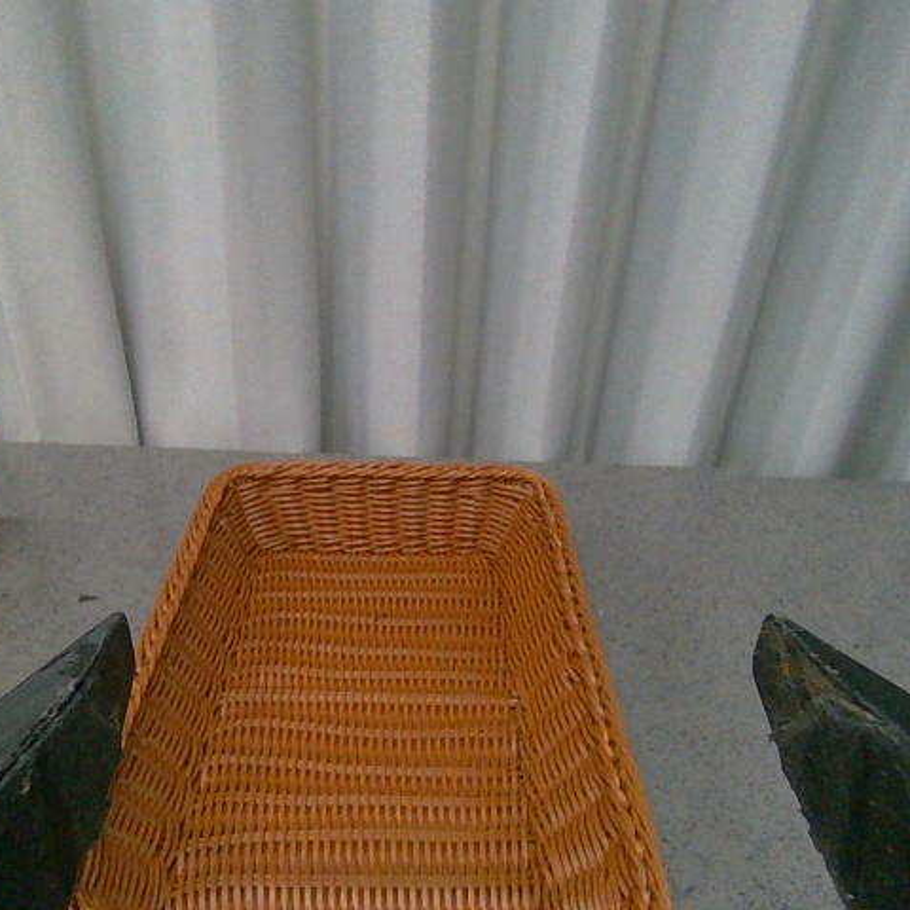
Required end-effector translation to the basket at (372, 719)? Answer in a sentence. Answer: 0.6 centimetres left, 26.6 centimetres down and 21.9 centimetres forward to get there.
